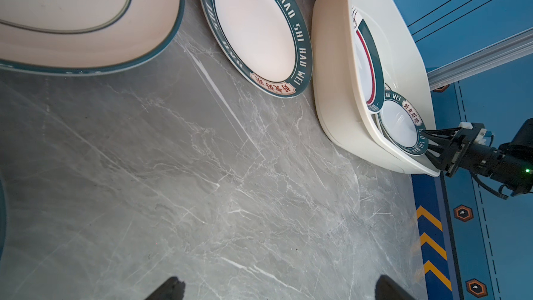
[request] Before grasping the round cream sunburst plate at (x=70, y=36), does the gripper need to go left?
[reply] yes
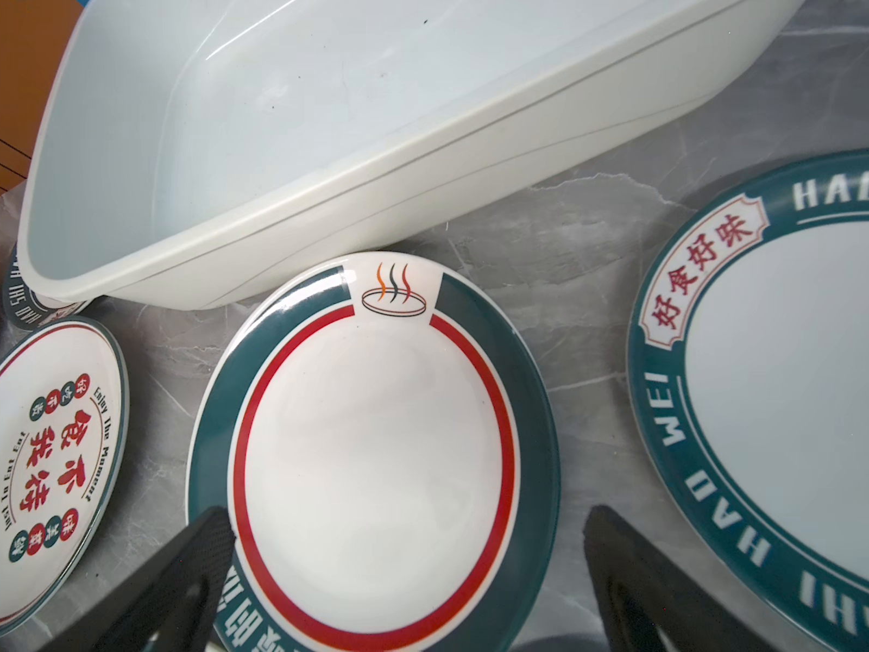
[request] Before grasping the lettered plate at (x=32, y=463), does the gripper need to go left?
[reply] yes
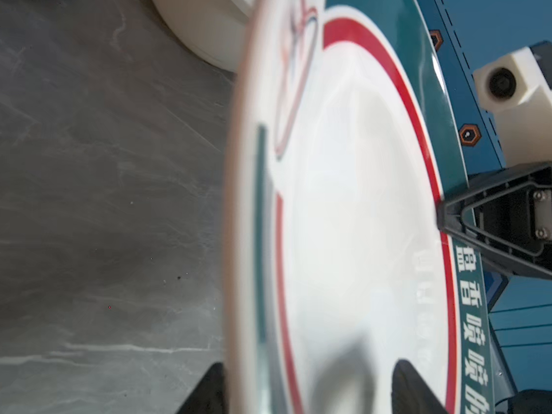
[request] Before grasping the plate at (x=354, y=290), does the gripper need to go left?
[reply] no
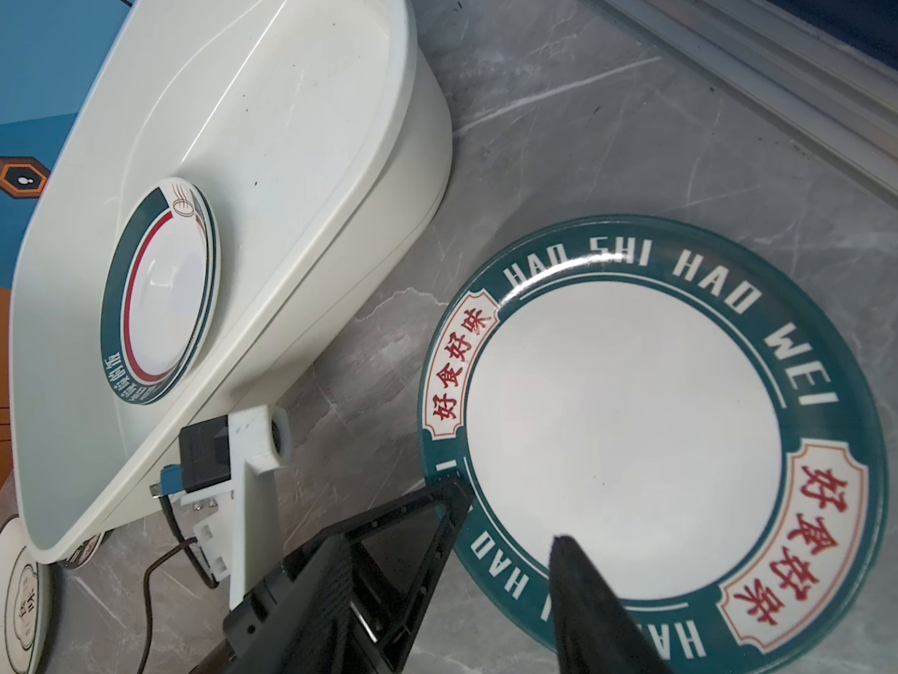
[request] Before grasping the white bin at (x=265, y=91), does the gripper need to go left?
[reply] yes
